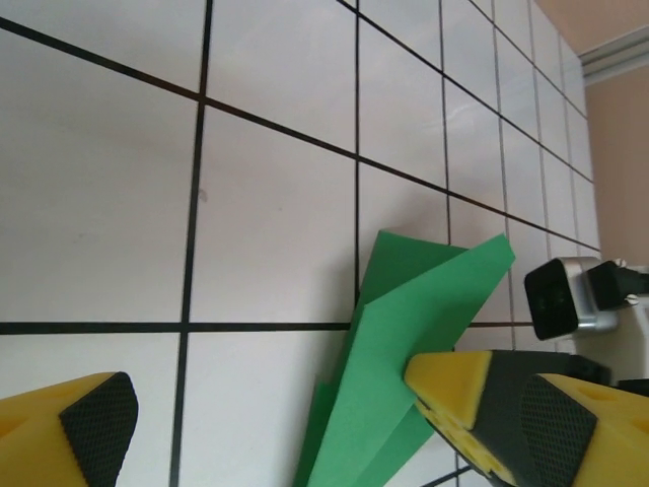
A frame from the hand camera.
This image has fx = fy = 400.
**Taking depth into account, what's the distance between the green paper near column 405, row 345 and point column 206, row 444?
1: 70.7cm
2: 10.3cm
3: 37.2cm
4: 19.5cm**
2

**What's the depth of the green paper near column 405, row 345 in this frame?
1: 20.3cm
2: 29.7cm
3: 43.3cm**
1

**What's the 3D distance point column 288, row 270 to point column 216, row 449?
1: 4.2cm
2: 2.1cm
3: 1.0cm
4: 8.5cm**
4

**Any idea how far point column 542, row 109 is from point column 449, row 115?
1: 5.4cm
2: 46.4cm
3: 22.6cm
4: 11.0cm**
3

